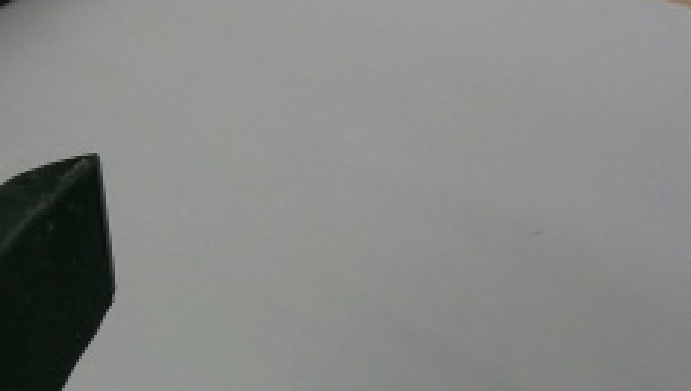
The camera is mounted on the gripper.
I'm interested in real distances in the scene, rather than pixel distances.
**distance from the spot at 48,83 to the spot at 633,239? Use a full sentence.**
A string stretched from the spot at 48,83 to the spot at 633,239 would measure 32.9 centimeters.

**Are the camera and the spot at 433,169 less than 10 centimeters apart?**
no

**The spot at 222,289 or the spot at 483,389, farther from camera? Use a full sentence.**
Comparing how far the spot at 222,289 and the spot at 483,389 are from the camera, the farther is the spot at 222,289.

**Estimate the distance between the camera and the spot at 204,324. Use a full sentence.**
The z-distance from the camera to the spot at 204,324 is 25.8 centimeters.

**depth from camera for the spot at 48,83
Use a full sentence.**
The image puts the spot at 48,83 at a depth of 37.8 centimeters.

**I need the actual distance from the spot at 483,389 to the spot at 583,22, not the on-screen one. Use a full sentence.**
Measured point to point, the spot at 483,389 and the spot at 583,22 are 25.1 centimeters apart.

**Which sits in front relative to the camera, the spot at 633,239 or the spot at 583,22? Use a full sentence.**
In this photo, of the spot at 633,239 and the spot at 583,22, the one closer to the camera is the spot at 633,239.

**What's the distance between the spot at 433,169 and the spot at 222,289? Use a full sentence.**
Going straight from the spot at 433,169 to the spot at 222,289 covers 11.3 centimeters.

